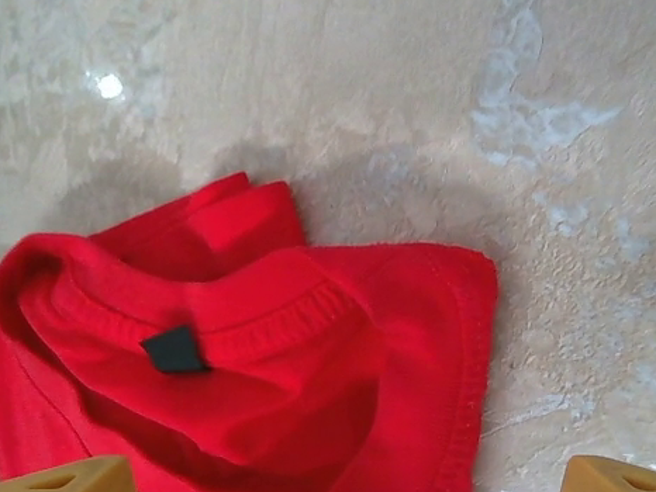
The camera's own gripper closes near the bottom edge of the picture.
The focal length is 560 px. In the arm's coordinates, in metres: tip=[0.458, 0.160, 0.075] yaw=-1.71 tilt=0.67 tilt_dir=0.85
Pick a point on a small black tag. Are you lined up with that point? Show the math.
Small black tag: pixel (172, 349)
Going straight down, the gripper lands at: (452, 407)
Gap right in the picture: about -0.084 m
Gap up in the picture: about 0.005 m
Picture right, in the arm's axes = (cos(yaw), sin(yaw)) = (cos(-1.71), sin(-1.71)) = (-0.139, -0.990)
Picture up, in the arm's axes = (-sin(yaw), cos(yaw)) = (0.990, -0.139)
Move = gap right * picture right + gap up * picture up = -0.084 * (-0.139, -0.990) + 0.005 * (0.990, -0.139) = (0.017, 0.082) m
Goal = tip + move = (0.458, 0.160) + (0.017, 0.082) = (0.475, 0.242) m
Distance to move = sqrt(0.017^2 + 0.082^2) = 0.084 m
Lined up (within 0.02 m)? 0.084 >= 0.02, so no
